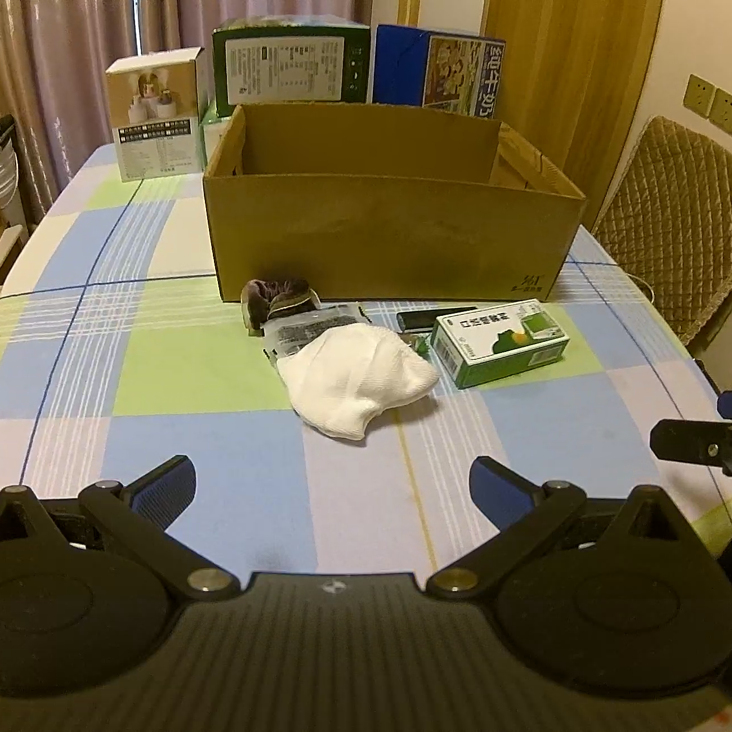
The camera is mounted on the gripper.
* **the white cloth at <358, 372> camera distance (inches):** 11.2
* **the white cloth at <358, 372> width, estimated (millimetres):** 89
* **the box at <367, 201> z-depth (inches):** 12.3
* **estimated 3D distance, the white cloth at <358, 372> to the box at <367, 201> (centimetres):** 13.5
